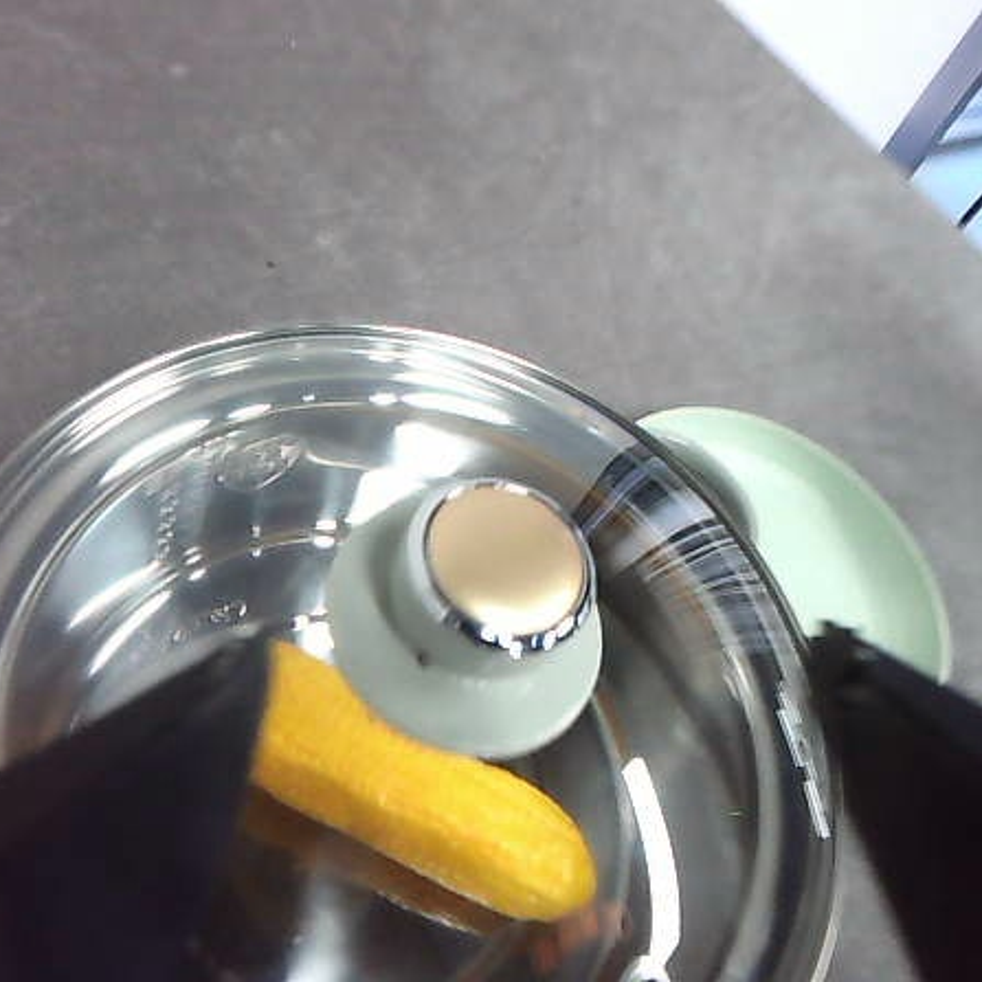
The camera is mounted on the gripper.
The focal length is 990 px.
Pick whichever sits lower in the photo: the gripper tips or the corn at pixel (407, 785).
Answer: The corn at pixel (407, 785).
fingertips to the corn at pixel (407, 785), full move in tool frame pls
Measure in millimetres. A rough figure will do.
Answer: Left: 39 millimetres, then down: 115 millimetres, then forward: 117 millimetres.
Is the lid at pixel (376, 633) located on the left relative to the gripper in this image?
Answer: Yes.
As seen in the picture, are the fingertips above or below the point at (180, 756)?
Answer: Above.
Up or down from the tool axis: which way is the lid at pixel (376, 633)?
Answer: Down.
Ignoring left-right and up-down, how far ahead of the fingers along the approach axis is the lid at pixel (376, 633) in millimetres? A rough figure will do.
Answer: 76 millimetres.
